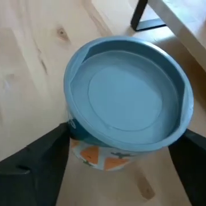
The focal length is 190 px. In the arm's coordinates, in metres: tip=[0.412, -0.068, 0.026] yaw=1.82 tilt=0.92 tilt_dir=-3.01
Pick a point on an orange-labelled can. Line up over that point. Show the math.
Orange-labelled can: pixel (127, 108)
Where the gripper would land: (123, 135)
Error right in the picture ≈ -0.003 m
Error up in the picture ≈ 0.003 m
Picture right, in the arm's axes = (cos(yaw), sin(yaw)) = (cos(1.82), sin(1.82)) = (-0.247, 0.969)
Picture up, in the arm's axes = (-sin(yaw), cos(yaw)) = (-0.969, -0.247)
Move = error right · picture right + error up · picture up = -0.003 · (-0.247, 0.969) + 0.003 · (-0.969, -0.247) = (-0.002, -0.004) m
Goal = tip + move = (0.412, -0.068) + (-0.002, -0.004) = (0.410, -0.072) m
Distance to move = √((-0.002)² + (-0.004)²) = 0.004 m
Already lined up (within 0.02 m)? 0.004 < 0.02, so yes
